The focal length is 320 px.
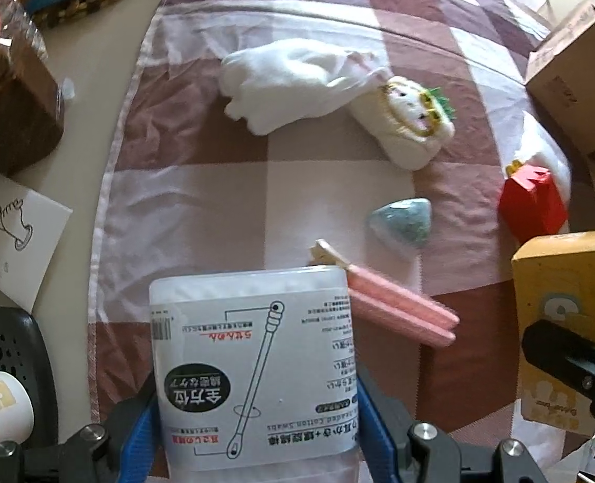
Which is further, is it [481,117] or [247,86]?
[481,117]

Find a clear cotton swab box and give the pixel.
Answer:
[252, 379]

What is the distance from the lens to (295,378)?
8.6 cm

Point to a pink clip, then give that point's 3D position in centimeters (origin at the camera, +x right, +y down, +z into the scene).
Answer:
(394,309), at (5.8, 3.8, 18.2)

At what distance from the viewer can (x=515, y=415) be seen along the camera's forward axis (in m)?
0.189

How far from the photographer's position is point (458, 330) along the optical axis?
199 mm

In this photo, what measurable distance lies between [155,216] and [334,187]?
12.0 centimetres

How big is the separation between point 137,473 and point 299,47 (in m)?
0.246

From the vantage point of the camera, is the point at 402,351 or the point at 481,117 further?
the point at 481,117

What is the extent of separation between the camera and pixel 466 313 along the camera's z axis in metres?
0.203

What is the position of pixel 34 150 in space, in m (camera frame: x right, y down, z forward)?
(-0.207, -0.085, 0.190)

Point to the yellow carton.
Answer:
(568, 311)

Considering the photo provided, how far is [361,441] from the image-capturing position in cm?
8.8

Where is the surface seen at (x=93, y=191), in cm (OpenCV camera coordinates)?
(-14.7, -4.2, 20.1)

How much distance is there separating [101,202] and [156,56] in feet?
0.462

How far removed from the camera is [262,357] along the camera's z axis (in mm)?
86

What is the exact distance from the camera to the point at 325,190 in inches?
8.34

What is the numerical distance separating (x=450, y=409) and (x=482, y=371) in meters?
0.038

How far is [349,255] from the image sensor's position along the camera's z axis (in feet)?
0.669

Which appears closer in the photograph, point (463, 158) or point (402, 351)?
point (402, 351)

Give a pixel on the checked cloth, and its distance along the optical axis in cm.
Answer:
(321, 22), 25.0 cm
